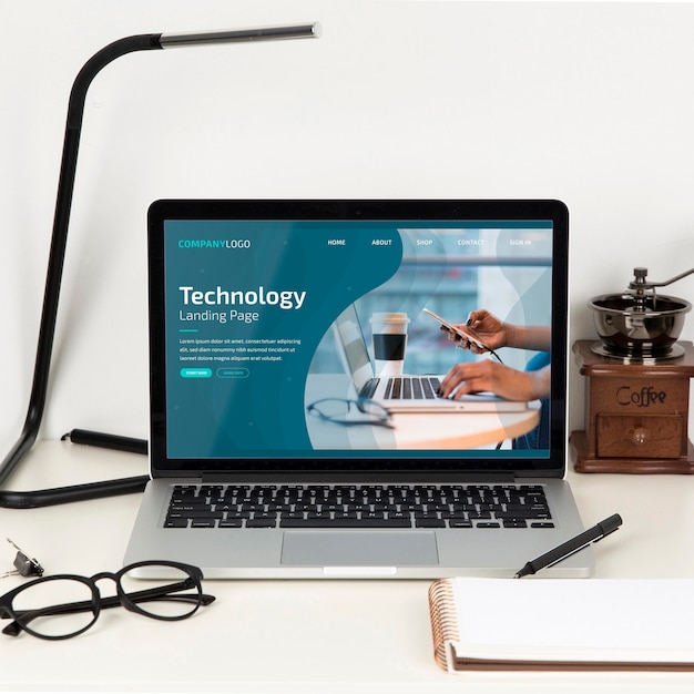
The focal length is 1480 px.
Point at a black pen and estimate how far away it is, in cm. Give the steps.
Location: (571, 545)
Edges: (514, 578), (621, 518)
Apparent span = sqrt((621 - 514)^2 + (578 - 518)^2) = 123 px
True span: about 8.3 cm
Depth = focal length * true span / apparent span = 1480 * 8.3 / 123 = 99.9 cm
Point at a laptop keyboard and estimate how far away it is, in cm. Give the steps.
Location: (357, 504)
Edges: (171, 504), (547, 504)
Apparent span = 547 - 171 = 376 px
True span: about 27.4 cm
Depth = focal length * true span / apparent span = 1480 * 27.4 / 376 = 107.9 cm
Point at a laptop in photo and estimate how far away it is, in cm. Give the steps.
Location: (307, 416)
Edges: (151, 379), (563, 402)
Apparent span = sqrt((563 - 151)^2 + (402 - 379)^2) = 413 px
True span: about 31.3 cm
Depth = focal length * true span / apparent span = 1480 * 31.3 / 413 = 112.2 cm
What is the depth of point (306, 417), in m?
1.13
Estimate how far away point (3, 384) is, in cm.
127.8
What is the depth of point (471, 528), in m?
1.05
